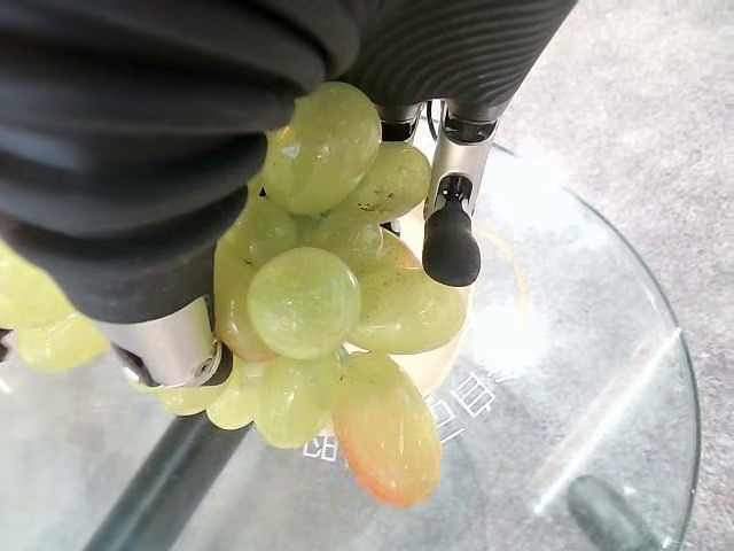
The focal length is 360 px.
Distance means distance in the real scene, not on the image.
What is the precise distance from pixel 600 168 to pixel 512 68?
0.729 m

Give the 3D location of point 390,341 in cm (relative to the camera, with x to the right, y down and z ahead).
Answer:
(1.2, 1.4, 10.8)

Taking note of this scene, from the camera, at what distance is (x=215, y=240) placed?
63 mm

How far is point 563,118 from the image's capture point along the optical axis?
0.693 meters

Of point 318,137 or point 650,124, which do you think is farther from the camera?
point 650,124

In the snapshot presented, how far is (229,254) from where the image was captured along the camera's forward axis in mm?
103

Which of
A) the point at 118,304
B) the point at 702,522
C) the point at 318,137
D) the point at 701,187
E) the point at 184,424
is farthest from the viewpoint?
the point at 701,187

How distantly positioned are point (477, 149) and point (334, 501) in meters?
0.606

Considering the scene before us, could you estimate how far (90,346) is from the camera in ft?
0.317

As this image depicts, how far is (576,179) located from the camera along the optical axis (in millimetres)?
668

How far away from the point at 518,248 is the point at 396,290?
0.635 meters

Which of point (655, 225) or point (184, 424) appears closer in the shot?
point (184, 424)

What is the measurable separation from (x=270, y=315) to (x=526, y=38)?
0.085 m

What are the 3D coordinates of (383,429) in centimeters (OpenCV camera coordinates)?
(0.9, 3.8, 10.3)

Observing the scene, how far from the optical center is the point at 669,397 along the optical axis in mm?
575

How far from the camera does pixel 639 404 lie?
1.911 feet

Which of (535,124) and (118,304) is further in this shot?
(535,124)

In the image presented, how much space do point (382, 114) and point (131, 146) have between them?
0.315ft

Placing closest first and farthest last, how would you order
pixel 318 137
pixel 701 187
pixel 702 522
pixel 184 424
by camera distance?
pixel 318 137 → pixel 184 424 → pixel 702 522 → pixel 701 187

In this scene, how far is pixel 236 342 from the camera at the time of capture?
0.099 metres

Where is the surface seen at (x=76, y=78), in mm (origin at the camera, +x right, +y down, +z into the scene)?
(-29, -23, 38)

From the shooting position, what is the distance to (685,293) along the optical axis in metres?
0.600
